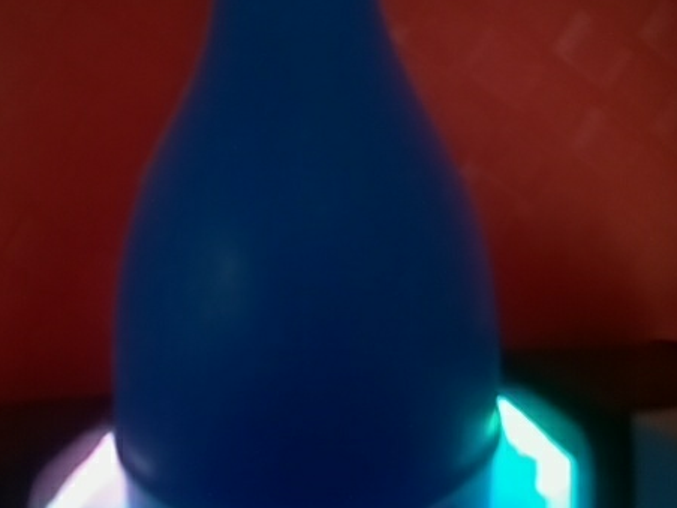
Operator: Guess how far the surface at (x=105, y=227) is from the lens. Report lengths in inches.
Robot: 2.6
Operator: Guess how far the surface at (x=550, y=140) is from the lens. Report lengths in inches.
Robot: 2.7
Operator: Guess how far the surface at (x=584, y=242) is from the lens. Report lengths in inches.
Robot: 2.9
Operator: Guess how far the surface at (x=578, y=123) is from the lens. Report lengths in inches.
Robot: 2.7
